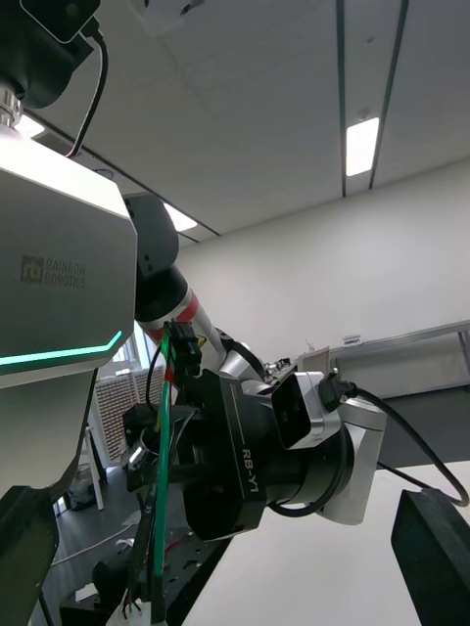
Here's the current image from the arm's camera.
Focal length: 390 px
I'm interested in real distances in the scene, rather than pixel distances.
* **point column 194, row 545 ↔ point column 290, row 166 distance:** 11 ft
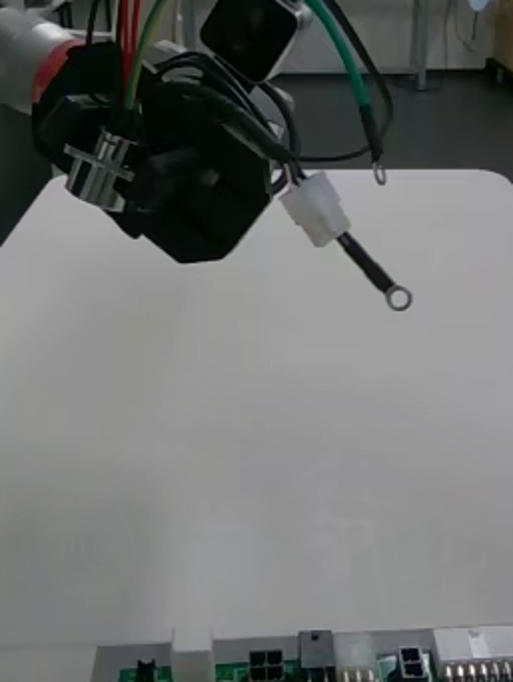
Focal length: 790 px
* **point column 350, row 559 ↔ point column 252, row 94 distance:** 1 ft
